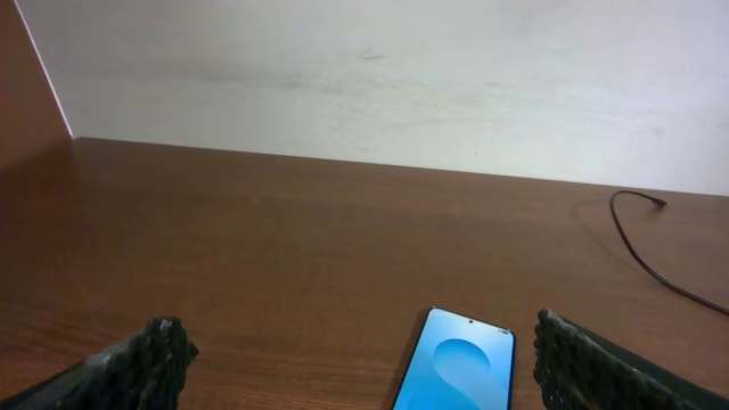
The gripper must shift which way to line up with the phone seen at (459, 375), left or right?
right

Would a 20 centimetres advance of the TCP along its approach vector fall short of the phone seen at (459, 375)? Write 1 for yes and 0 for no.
0

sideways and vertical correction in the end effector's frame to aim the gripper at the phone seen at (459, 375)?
7.1 centimetres to the right, 16.2 centimetres down

